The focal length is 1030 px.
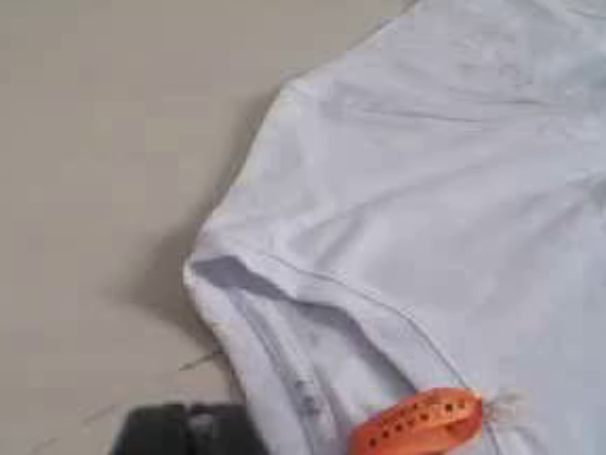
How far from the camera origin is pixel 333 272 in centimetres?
41.9

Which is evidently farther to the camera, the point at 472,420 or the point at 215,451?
the point at 472,420

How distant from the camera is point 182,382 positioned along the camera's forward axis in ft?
1.21

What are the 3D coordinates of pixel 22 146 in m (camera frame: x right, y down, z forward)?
(-0.138, -0.040, 0.496)

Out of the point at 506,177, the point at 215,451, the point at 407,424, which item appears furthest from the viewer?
the point at 506,177

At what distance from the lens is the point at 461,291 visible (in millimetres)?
414

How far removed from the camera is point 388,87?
0.55 meters

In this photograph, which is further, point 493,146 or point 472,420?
point 493,146

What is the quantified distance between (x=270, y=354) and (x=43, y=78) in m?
0.25

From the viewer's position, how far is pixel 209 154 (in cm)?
49.3

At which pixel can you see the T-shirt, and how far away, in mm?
[558, 274], 424 mm

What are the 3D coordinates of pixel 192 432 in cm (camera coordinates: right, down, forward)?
(-1.1, 2.1, 10.7)

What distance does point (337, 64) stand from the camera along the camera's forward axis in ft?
1.86

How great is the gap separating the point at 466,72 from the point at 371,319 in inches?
8.39

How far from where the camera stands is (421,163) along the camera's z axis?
0.49m

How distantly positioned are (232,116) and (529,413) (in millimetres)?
227

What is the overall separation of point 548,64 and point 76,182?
26.3cm

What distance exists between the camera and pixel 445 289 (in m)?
0.41
